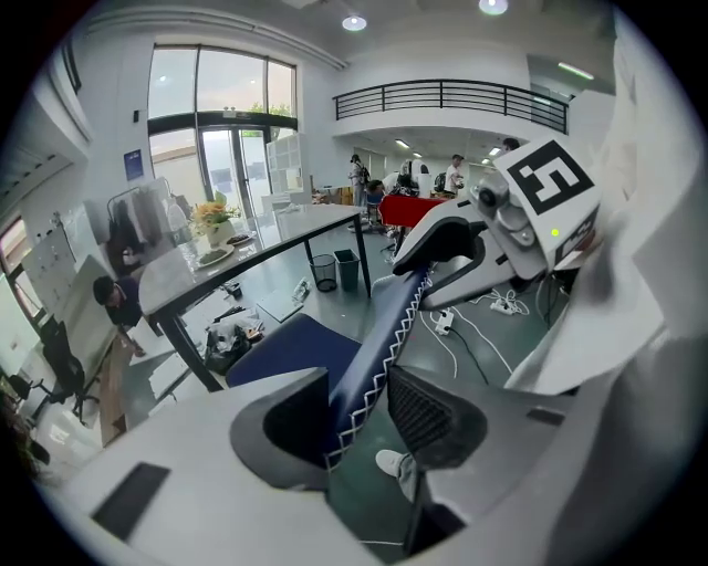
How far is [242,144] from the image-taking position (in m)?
2.60

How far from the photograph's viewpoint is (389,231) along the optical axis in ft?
9.18

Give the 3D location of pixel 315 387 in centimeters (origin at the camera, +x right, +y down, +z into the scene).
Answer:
(-2.1, 5.3, 7.6)

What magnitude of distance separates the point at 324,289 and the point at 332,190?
4.31 metres

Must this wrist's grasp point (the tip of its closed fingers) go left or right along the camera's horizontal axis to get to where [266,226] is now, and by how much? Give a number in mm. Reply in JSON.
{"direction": "left", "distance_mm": 445}

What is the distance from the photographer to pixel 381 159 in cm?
574.3

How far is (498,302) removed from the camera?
1.26 meters

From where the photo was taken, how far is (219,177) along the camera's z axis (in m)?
2.52

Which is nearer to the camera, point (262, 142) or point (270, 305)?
point (270, 305)

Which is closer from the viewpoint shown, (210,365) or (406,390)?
(406,390)

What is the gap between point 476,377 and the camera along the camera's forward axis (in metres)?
0.82

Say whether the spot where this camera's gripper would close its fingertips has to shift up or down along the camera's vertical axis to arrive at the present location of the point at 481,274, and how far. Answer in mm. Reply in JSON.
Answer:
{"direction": "up", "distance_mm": 61}

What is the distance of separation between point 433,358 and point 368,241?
2065 millimetres

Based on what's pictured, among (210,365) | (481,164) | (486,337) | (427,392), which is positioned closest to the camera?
(427,392)

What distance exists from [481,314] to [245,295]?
7.280 feet

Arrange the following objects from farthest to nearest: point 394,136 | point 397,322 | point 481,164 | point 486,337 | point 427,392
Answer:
point 481,164 → point 394,136 → point 486,337 → point 397,322 → point 427,392

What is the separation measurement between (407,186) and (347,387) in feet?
6.17

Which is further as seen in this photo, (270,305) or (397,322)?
(270,305)

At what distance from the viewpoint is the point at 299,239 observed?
0.59 meters

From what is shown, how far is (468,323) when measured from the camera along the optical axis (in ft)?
3.81

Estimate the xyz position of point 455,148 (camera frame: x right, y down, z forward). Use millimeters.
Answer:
(3350, -4643, 4296)

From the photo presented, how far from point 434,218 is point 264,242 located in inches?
21.75

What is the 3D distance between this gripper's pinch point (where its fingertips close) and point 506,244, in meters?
0.15

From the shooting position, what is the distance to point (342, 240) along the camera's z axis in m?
2.79

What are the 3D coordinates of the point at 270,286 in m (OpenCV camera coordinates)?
(-0.903, 0.031, 1.626)

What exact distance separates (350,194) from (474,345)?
5272 mm

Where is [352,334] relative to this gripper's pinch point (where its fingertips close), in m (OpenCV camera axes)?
(-0.042, 0.299, 1.025)
